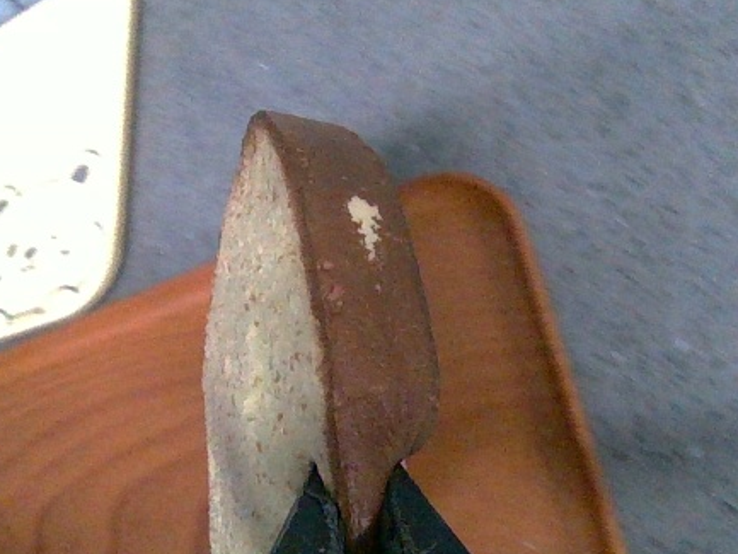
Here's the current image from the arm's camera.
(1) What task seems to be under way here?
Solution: The gripper seems to be picking up a bread-like slice from the tray or placing it there.
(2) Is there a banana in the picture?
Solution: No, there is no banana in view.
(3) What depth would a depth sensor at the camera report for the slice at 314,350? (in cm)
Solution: 8.9 centimeters
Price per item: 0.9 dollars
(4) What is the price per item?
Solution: The price per item is 0.9 dollars.
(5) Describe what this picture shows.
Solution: A dark gripper holds what looks like a slice of bread with a brown crust above a reddish-brown tray on a grey surface, with part of a pale object at the upper left.
